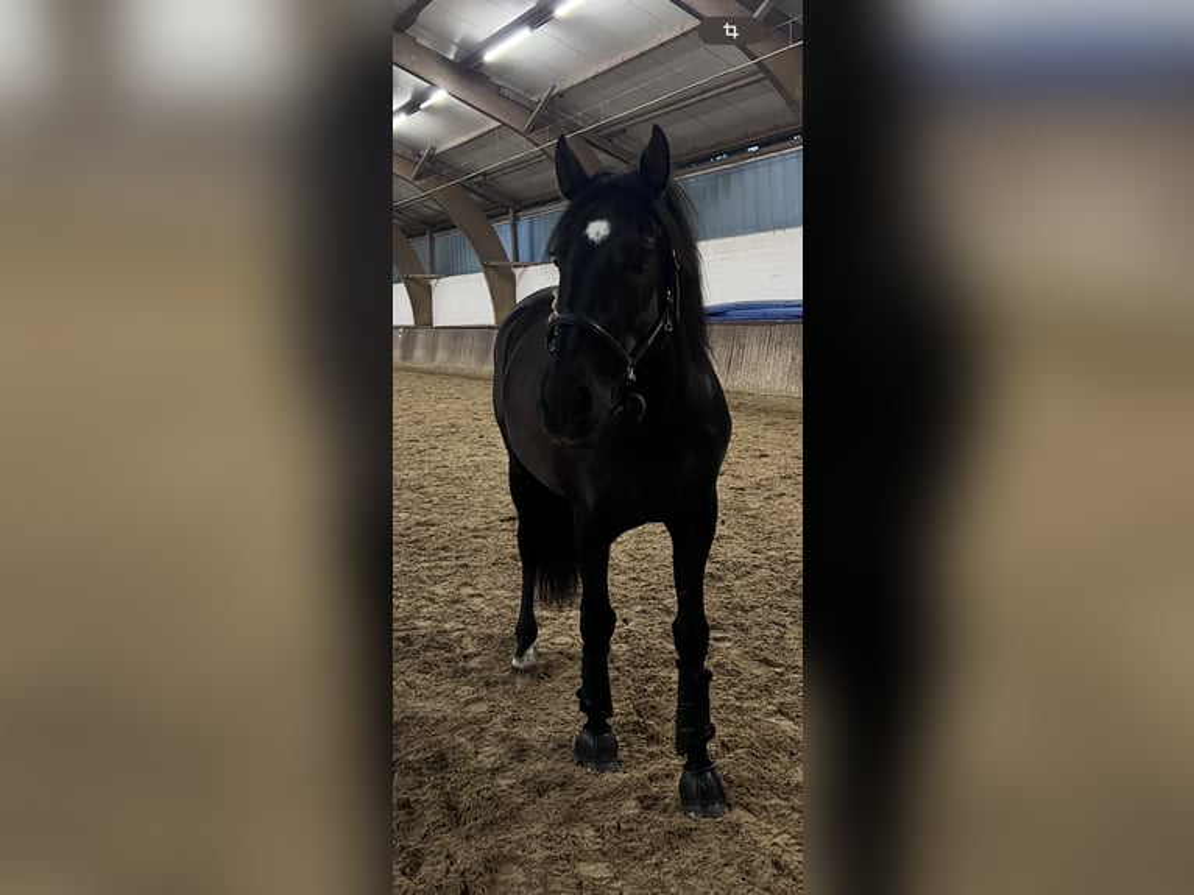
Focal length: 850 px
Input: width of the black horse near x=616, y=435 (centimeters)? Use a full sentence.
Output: Measured across, the black horse near x=616, y=435 comes to 64.8 cm.
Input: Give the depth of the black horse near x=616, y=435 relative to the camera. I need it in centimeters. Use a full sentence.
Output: The black horse near x=616, y=435 appears at a camera distance of 244.9 cm.
